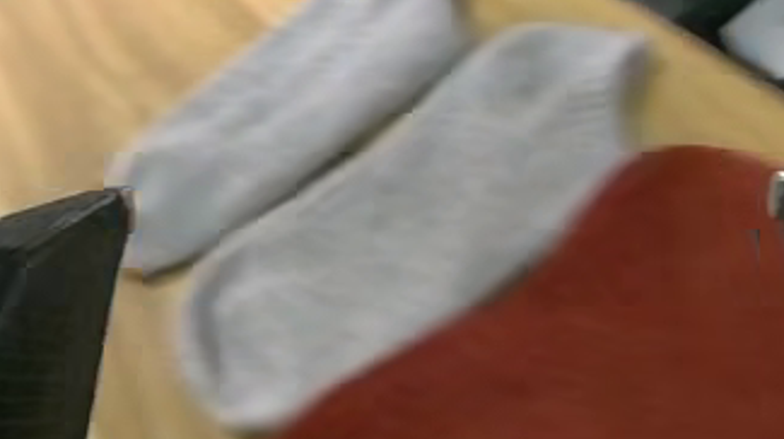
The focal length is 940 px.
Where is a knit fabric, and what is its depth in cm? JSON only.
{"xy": [457, 198], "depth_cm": 28.3}
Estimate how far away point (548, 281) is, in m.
0.255
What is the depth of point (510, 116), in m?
0.292
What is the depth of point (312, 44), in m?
0.350
